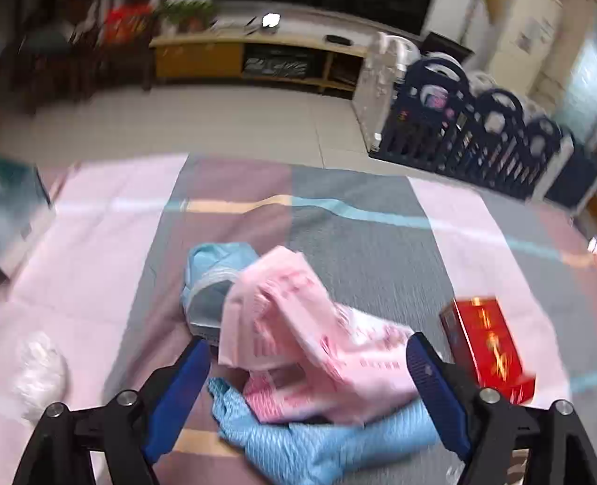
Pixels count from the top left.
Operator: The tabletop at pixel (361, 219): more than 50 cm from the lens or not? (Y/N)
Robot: N
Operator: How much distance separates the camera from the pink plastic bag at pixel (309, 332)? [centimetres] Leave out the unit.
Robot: 12.7
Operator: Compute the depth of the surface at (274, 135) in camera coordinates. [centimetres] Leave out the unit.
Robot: 140.4
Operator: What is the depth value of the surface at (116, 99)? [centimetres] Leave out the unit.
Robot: 162.3
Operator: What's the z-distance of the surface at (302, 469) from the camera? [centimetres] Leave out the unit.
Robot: 11.0
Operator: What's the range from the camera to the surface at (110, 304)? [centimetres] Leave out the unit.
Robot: 17.8
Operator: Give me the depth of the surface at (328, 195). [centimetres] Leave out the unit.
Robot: 29.6
